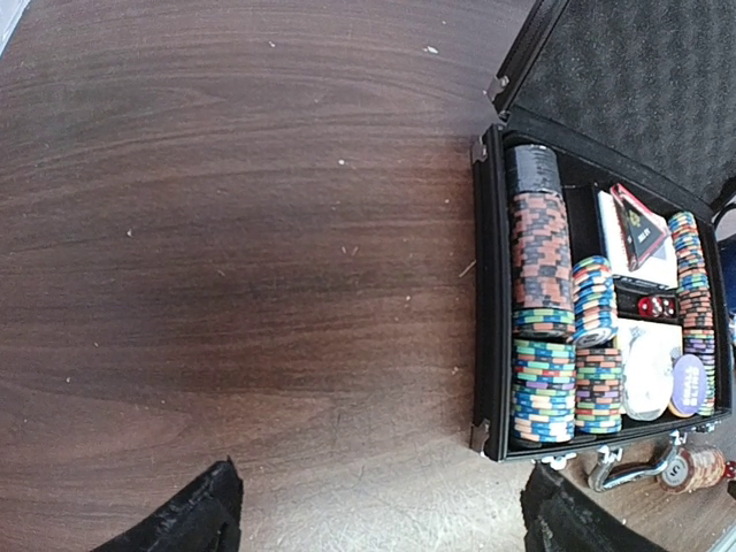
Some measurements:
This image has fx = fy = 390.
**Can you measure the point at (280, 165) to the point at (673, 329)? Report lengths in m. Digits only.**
0.314

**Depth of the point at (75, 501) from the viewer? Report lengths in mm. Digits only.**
140

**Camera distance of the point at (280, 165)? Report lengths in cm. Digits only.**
21.4

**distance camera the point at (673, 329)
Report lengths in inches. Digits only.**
9.7

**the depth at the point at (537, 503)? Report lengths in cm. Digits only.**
8.2

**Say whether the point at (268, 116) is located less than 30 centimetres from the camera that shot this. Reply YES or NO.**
YES

